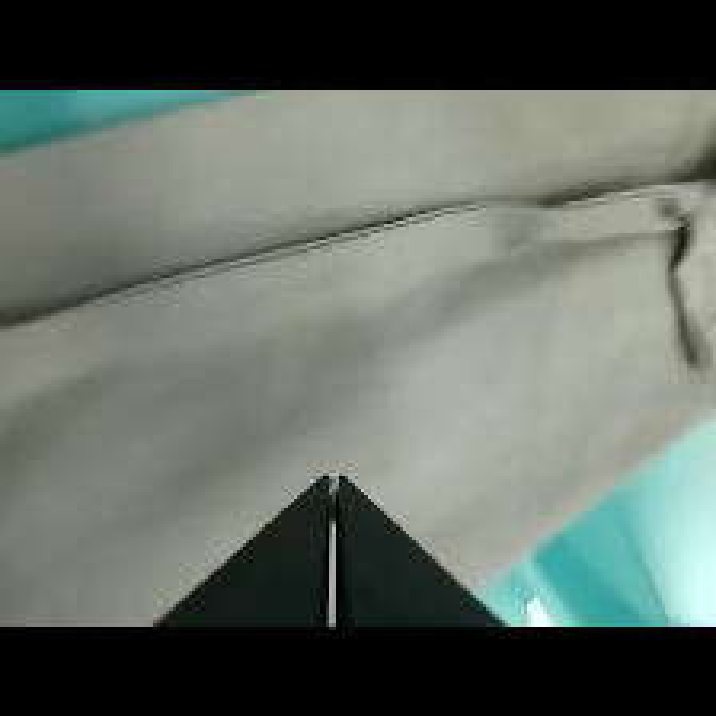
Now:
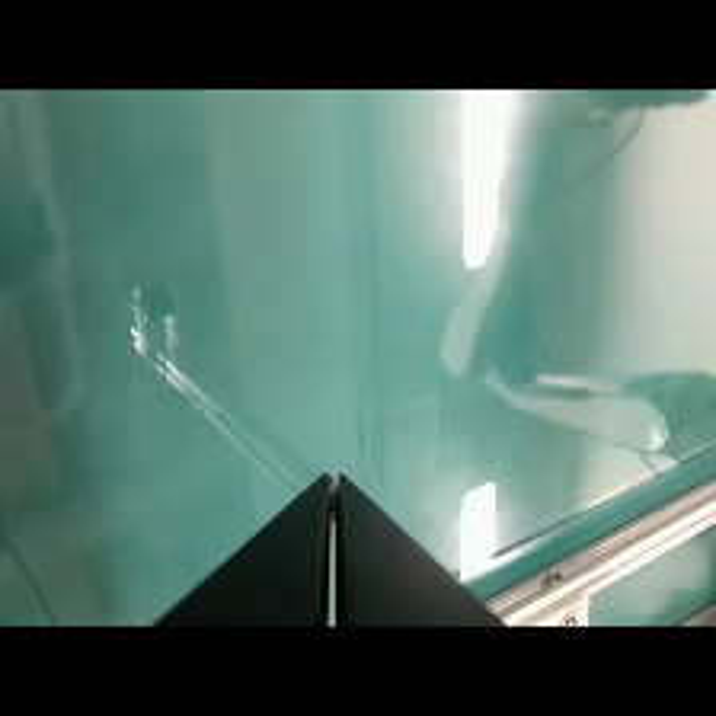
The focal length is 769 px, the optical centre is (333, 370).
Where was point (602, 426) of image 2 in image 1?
out of view
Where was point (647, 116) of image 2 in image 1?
out of view
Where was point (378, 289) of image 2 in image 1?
out of view
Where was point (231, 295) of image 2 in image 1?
out of view
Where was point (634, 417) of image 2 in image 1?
out of view
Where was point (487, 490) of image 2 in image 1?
out of view
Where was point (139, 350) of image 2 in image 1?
out of view
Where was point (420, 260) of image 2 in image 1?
out of view
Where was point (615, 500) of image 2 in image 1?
out of view
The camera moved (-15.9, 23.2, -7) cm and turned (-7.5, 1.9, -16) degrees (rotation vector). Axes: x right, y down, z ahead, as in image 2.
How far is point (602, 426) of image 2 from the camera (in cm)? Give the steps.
Same point in image 1: out of view, so can't triangulate
Estimated depth ≈ 45.1 cm
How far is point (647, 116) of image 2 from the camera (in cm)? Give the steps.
Same point in image 1: out of view, so can't triangulate
Estimated depth ≈ 39.0 cm
